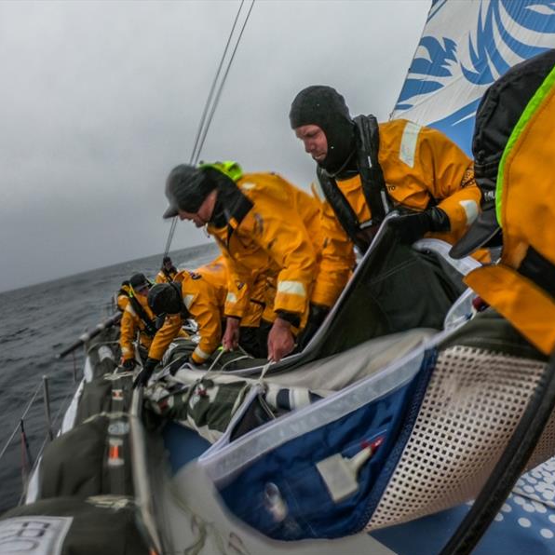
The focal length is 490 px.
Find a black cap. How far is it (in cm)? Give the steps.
Position in the image: (328, 120)
Opposite edges: (306, 87), (346, 159)
Size in the image = √((346 − 306)² + (159 − 87)²) = 82 px
Real size ≈ 28.4 cm
Distance from the camera = focal length × real size / size in the image = 490 × 28.4 / 82 = 169.7 cm
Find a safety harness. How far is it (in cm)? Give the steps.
Position in the image: (367, 185)
Opposite edges: (360, 250), (366, 115)
Size in the image = √((366 − 360)² + (250 − 115)²) = 135 px
Real size ≈ 46.7 cm
Distance from the camera = focal length × real size / size in the image = 490 × 46.7 / 135 = 169.5 cm
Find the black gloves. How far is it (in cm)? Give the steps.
Position in the image: (422, 223)
Opposite edges: (393, 226), (448, 218)
Size in the image = √((448 − 393)² + (226 − 218)²) = 56 px
Real size ≈ 16.3 cm
Distance from the camera = focal length × real size / size in the image = 490 × 16.3 / 56 = 142.6 cm
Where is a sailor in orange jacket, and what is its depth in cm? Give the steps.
Position in the image: (263, 243)
Opposite edges: (187, 165), (323, 308)
Size in the image = √((323 − 187)² + (308 − 165)²) = 197 px
Real size ≈ 83.2 cm
Distance from the camera = focal length × real size / size in the image = 490 × 83.2 / 197 = 206.9 cm
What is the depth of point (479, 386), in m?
0.85
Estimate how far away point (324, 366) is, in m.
1.53
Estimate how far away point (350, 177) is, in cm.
175.6
